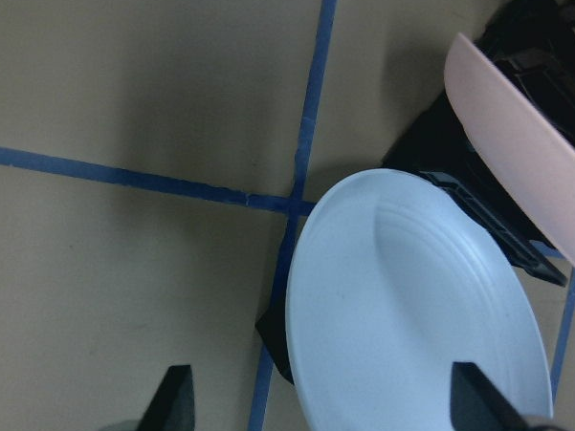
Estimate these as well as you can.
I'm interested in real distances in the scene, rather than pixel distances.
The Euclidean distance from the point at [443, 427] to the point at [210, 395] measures 14.6 centimetres.
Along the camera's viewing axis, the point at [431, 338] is 28.4 centimetres out.
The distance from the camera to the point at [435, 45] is 30.9 centimetres.
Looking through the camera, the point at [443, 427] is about 26.5 centimetres away.
